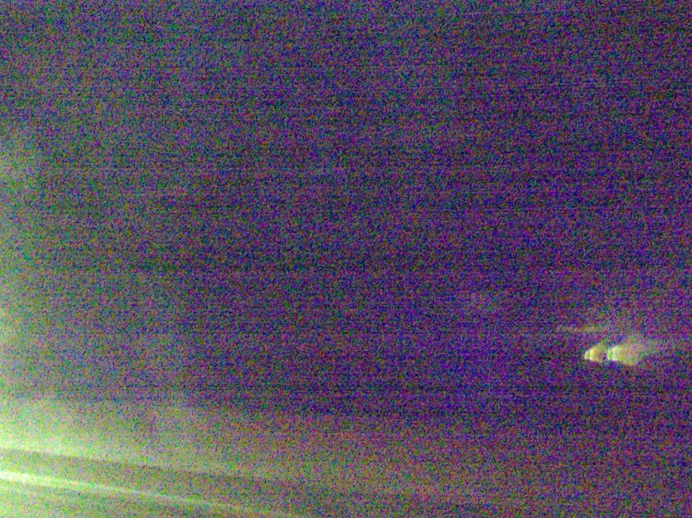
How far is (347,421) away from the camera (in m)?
6.82

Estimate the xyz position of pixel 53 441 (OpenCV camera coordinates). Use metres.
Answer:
(-3.28, 1.99, 8.72)

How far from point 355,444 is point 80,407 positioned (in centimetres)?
349

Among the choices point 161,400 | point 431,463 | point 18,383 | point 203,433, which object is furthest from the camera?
point 18,383

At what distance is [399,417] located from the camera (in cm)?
658

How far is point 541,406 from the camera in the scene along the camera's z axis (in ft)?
22.0

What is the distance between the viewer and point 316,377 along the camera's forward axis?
884 cm

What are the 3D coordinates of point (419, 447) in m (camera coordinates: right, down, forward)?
(0.56, 1.44, 6.49)

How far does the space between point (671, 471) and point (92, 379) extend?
23.6 feet

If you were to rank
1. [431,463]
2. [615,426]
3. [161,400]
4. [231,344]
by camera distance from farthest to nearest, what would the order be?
[231,344]
[161,400]
[431,463]
[615,426]

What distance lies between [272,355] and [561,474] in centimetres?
483

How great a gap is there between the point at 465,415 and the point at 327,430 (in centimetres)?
113

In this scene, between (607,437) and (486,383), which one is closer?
(607,437)

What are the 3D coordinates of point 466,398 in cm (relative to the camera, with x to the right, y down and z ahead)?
(102, 119, 729)

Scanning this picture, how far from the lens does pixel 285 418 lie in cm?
719

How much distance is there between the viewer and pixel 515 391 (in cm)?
721

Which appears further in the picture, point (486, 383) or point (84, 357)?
point (84, 357)

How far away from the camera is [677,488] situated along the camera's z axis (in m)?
5.50

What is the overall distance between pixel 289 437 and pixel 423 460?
1.27 metres

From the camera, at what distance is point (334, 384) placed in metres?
8.64

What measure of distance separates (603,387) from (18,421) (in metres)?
6.39

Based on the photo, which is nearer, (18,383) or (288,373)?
(288,373)

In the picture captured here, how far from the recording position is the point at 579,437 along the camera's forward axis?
19.2ft
